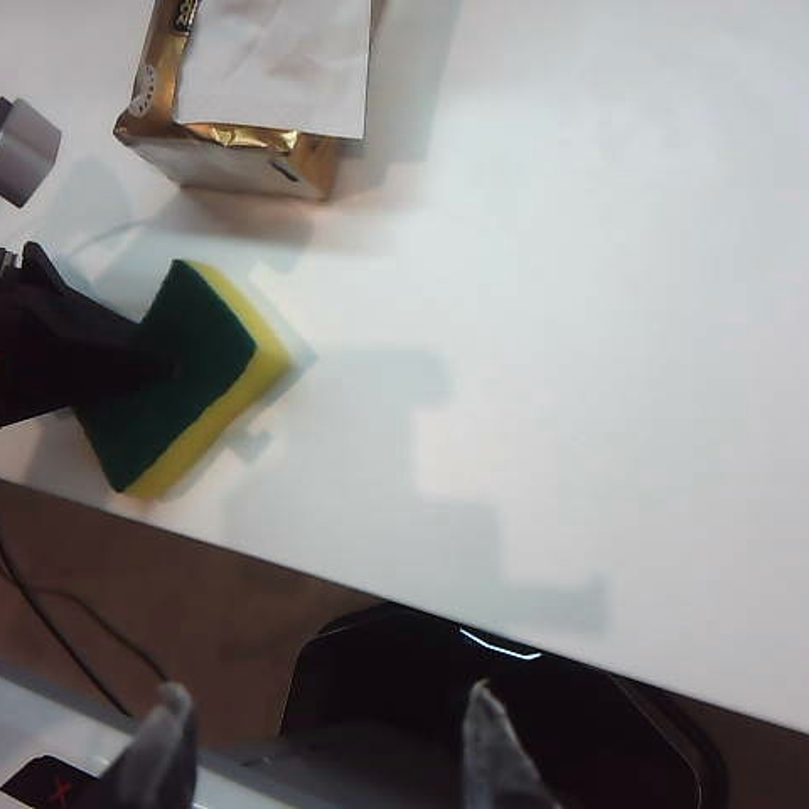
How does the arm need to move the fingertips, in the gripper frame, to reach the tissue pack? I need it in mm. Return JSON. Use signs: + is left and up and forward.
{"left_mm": 73, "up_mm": 7, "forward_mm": 293}

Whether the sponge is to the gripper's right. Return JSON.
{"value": false}

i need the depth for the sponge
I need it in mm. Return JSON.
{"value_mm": 368}

